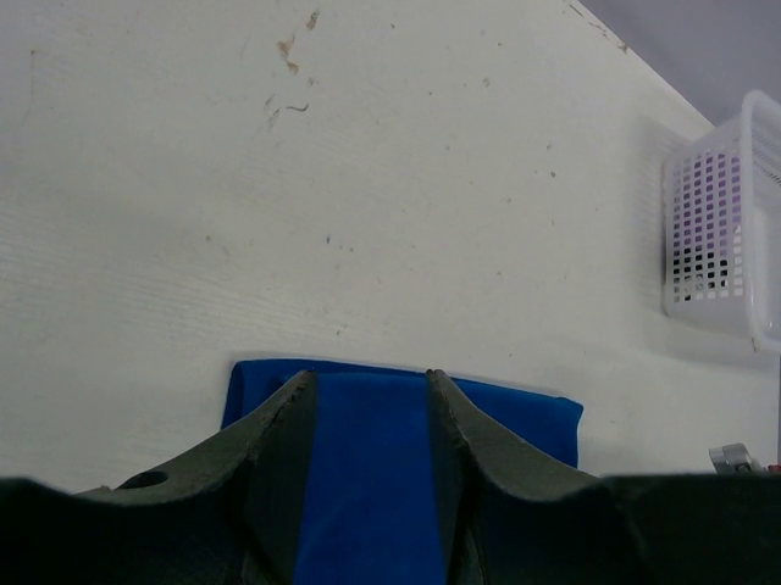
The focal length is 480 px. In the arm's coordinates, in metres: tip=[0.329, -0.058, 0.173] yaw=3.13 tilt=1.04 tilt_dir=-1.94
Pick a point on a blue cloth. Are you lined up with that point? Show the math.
Blue cloth: at (370, 524)
Spot straight below the gripper: (242, 360)
Gap right in the picture ≈ 0.085 m
Gap up in the picture ≈ -0.110 m
Picture right, in the arm's axes = (cos(yaw), sin(yaw)) = (cos(3.13), sin(3.13)) = (-1.000, 0.012)
Picture up, in the arm's axes = (-sin(yaw), cos(yaw)) = (-0.012, -1.000)
Move = gap right · picture right + gap up · picture up = 0.085 · (-1.000, 0.012) + (-0.110) · (-0.012, -1.000) = (-0.084, 0.111) m
New position = tip + move = (0.329, -0.058) + (-0.084, 0.111) = (0.245, 0.053) m
Length of the move = √((-0.084)² + 0.111²) = 0.139 m
Lined up (within 0.02 m)? 0.139 ≥ 0.02, so no
